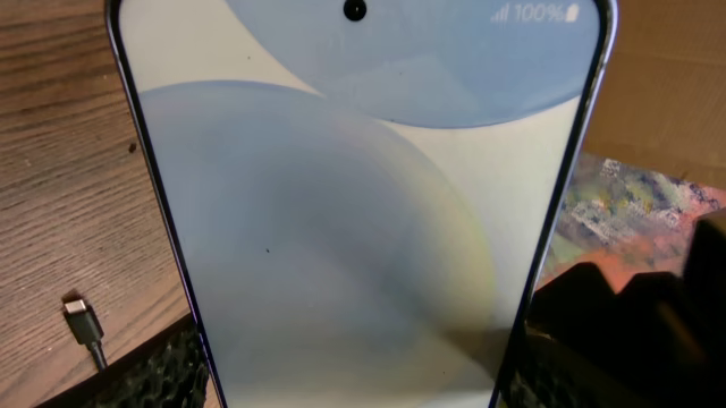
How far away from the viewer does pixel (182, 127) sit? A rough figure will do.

about 6 cm

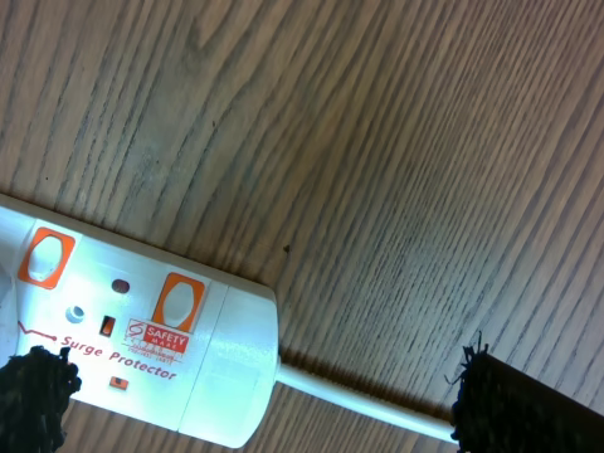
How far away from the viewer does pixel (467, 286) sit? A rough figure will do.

about 20 cm

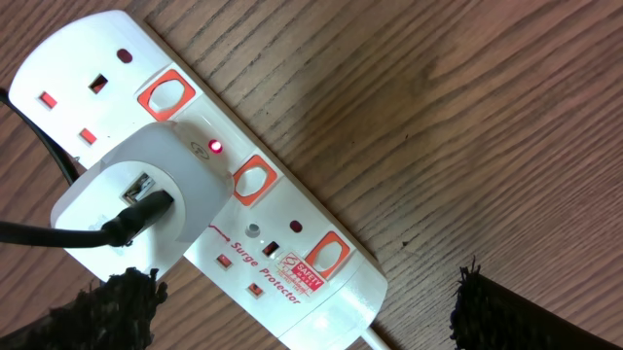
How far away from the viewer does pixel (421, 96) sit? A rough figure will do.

about 17 cm

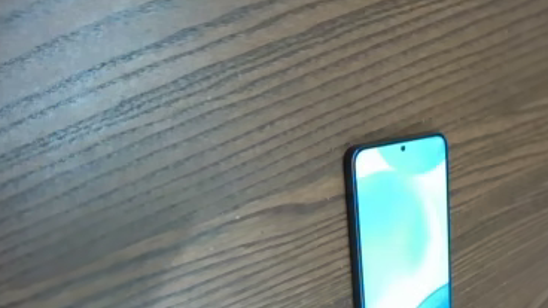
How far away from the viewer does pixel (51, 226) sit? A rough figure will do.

about 20 cm

